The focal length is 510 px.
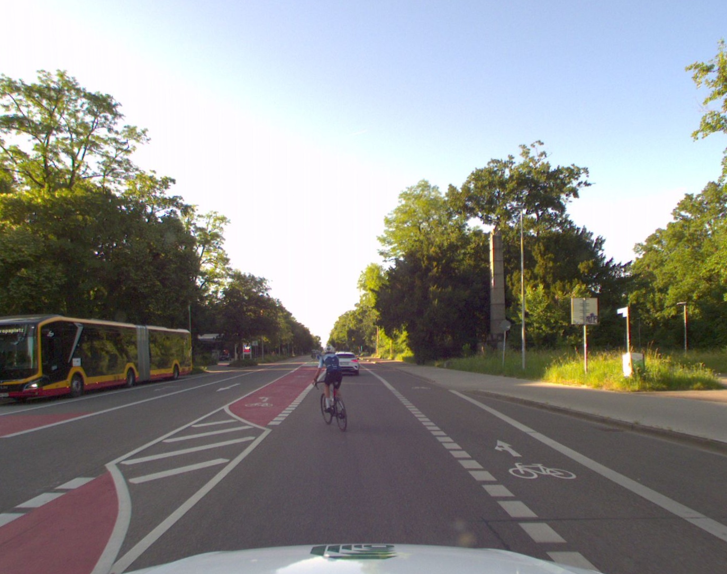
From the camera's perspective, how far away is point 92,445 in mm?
8207

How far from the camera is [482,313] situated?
52865 millimetres

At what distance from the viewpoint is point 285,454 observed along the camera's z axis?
7.47 meters

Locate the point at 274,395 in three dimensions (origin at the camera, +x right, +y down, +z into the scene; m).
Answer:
(-3.07, 3.68, 17.15)

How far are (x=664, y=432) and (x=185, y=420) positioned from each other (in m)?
9.66

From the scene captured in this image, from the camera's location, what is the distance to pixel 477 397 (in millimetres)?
17352

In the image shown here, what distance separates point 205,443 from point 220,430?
55.1 inches

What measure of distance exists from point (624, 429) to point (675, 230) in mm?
67163

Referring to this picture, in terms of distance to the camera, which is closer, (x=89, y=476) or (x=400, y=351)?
(x=89, y=476)

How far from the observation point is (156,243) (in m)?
37.0

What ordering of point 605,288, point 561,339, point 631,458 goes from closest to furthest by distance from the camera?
point 631,458 → point 561,339 → point 605,288

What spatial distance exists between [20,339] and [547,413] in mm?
17415

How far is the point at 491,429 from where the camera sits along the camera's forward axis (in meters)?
10.0

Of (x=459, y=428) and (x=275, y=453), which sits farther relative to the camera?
(x=459, y=428)

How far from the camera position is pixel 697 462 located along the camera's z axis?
7.09 meters

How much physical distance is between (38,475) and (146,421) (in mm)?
5277

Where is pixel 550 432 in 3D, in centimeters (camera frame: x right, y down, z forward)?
(356, 277, 972)

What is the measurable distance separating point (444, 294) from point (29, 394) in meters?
34.0

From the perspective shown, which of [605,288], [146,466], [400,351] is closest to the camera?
[146,466]

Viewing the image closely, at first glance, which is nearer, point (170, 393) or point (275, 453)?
point (275, 453)

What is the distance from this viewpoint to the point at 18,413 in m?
14.2

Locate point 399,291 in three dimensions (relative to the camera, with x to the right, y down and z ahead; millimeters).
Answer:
(3133, 511, 47298)

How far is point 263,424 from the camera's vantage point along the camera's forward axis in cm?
1055
